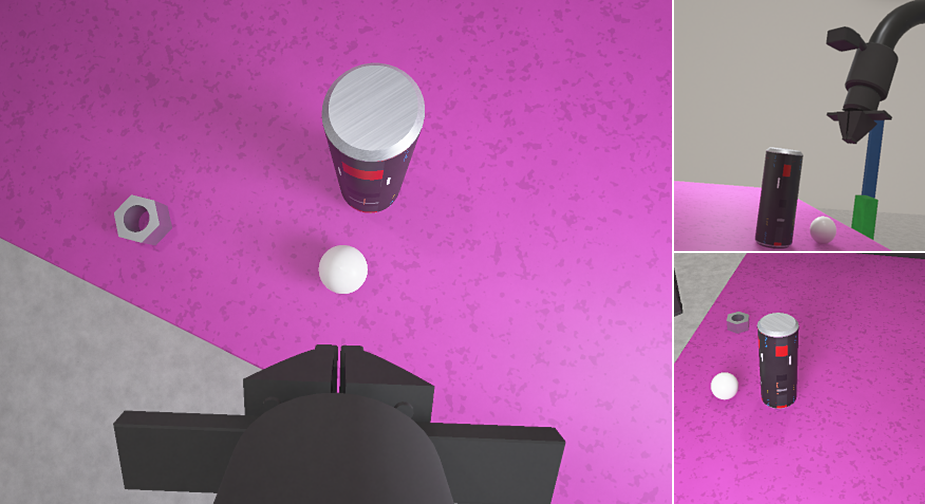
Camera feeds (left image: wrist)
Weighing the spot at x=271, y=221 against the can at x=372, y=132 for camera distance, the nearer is the can at x=372, y=132.
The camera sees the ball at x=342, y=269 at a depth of 10 inches.
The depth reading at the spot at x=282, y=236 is 12 inches.
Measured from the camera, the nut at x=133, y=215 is 12 inches away.
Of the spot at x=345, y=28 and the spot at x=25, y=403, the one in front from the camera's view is the spot at x=345, y=28.
